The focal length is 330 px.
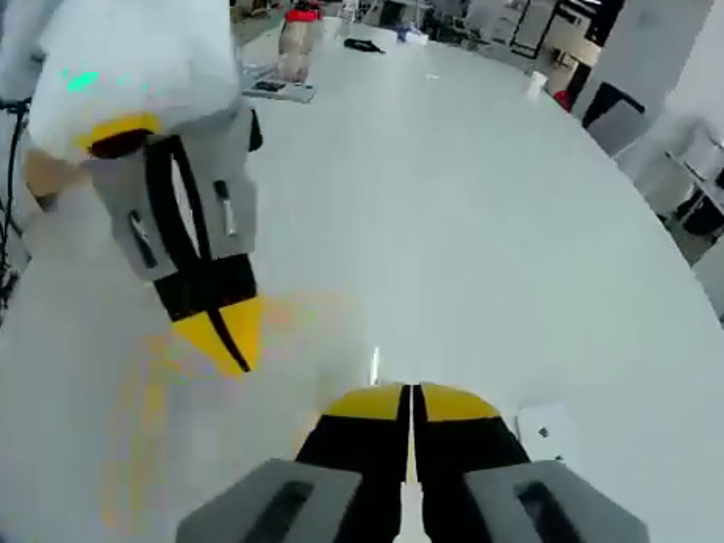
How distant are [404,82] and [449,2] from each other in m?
5.749

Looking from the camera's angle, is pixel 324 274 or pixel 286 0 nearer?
pixel 324 274

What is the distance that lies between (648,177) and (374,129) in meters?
2.659

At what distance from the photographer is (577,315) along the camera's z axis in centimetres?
34.9

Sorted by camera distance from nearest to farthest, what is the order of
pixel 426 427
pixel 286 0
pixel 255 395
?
pixel 426 427 → pixel 255 395 → pixel 286 0

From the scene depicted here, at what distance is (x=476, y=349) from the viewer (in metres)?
0.303

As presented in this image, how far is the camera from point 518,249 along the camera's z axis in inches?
16.01

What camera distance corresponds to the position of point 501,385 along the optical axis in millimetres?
281

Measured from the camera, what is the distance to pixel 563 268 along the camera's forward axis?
0.402 meters

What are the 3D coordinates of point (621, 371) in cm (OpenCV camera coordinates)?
(31.0, 13.4, 30.1)

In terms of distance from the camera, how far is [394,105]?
25.04 inches

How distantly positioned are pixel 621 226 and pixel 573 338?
38.2 centimetres

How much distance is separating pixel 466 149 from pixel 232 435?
576 millimetres

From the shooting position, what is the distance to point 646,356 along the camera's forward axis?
319mm

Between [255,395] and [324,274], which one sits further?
[324,274]

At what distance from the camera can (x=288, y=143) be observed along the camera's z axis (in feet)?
1.541

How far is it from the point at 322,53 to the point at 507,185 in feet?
2.245

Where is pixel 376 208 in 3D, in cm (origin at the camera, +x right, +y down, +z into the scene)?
(1.7, -7.8, 40.8)

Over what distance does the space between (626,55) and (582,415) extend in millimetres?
3202

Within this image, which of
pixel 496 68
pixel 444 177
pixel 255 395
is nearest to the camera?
pixel 255 395

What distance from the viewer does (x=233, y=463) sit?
0.205 metres

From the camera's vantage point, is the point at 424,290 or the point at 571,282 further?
the point at 571,282

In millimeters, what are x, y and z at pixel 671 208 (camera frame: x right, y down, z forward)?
(2856, -513, 2027)
